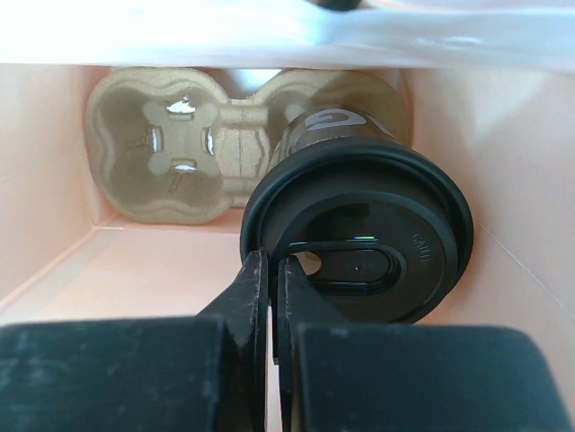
pixel 118,164 distance to camera: 27.1 centimetres
farther object (the black-lidded coffee cup @ 364,245 | the brown cardboard carrier @ 181,153): The brown cardboard carrier
depth at pixel 352,73: 24.9 centimetres
